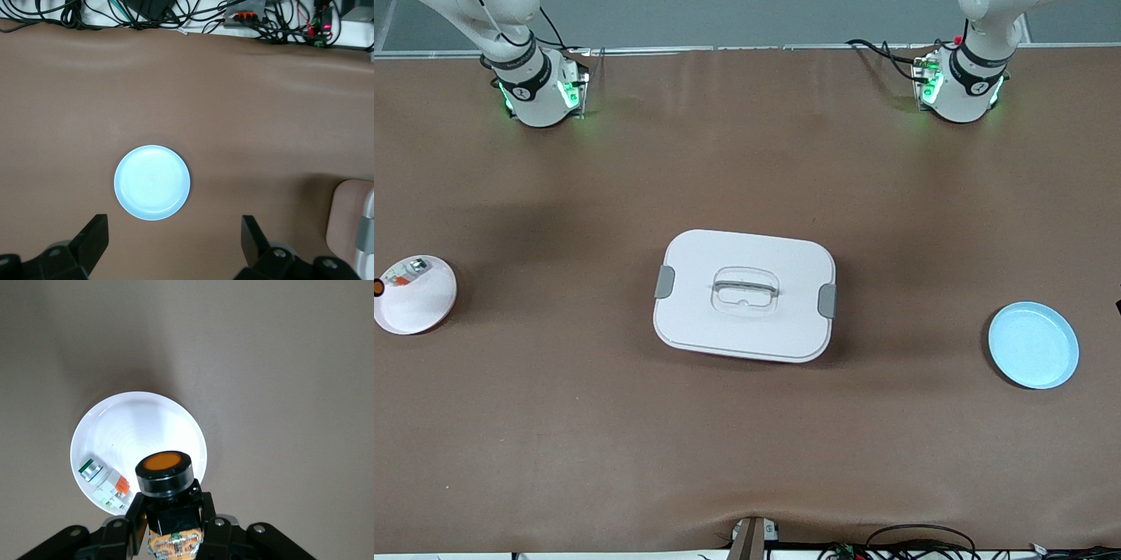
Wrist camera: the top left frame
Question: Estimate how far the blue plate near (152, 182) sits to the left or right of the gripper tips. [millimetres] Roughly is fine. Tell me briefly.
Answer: Estimate: 82 mm to the left.

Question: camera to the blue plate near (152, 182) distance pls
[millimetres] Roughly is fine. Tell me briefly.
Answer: Depth: 567 mm.

